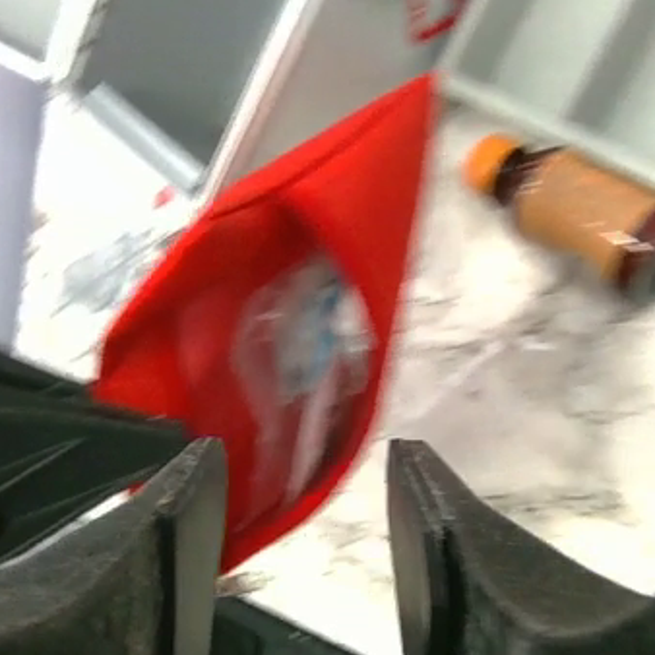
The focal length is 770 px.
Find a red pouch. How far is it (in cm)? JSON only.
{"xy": [231, 345], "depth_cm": 26.3}
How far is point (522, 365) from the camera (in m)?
0.356
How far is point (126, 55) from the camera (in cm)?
42.4
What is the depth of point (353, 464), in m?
0.252
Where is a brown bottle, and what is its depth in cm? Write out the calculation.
Location: (572, 206)
Endpoints: (551, 247), (599, 168)
Size in pixels = √((599 - 551)² + (247 - 168)²) = 92 px
Real size ≈ 3.5 cm
Depth = focal length × real size / size in pixels = 770 × 3.5 / 92 = 29.3 cm
